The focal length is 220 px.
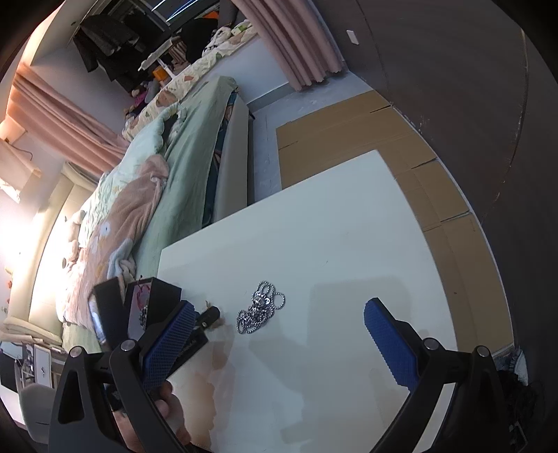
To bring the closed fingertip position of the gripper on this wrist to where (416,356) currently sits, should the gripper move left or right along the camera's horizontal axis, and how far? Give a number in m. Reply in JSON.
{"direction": "right", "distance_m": 0.050}

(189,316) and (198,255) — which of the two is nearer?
(189,316)

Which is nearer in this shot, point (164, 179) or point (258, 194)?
point (164, 179)

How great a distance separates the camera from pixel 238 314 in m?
0.254

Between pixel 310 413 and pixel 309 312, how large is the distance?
0.360ft

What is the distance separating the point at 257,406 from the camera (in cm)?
18.5

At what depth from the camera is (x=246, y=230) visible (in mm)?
309

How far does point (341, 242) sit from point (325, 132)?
0.973 meters

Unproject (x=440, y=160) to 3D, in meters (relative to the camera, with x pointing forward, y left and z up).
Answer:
(0.618, -0.631, 0.306)

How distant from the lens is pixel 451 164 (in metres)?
0.545

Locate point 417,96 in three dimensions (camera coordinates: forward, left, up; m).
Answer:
(0.547, -0.523, 0.539)

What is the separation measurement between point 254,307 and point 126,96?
9.488 feet

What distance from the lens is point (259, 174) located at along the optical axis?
1116 millimetres

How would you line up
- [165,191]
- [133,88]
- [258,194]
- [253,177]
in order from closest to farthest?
[165,191] < [258,194] < [253,177] < [133,88]

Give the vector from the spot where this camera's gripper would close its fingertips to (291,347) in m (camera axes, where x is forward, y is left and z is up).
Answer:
(0.074, -0.012, -0.076)

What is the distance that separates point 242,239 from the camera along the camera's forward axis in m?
0.305

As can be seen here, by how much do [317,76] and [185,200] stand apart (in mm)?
1325

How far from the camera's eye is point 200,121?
2.544 ft

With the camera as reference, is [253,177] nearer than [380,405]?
No

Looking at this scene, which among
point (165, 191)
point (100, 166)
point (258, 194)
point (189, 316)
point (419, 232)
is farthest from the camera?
point (100, 166)

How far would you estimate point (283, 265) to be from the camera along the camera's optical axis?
25.3 centimetres

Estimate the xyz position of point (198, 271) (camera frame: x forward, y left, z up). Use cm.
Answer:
(32.7, 13.1, -5.3)

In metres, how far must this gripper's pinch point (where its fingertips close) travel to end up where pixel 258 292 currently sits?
0.131

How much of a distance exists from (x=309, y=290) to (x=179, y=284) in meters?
0.239

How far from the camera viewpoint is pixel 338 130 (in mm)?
963

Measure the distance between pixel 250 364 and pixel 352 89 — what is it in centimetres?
148.9

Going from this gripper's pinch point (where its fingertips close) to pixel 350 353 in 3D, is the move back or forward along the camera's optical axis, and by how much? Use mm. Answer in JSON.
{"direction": "forward", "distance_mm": 41}
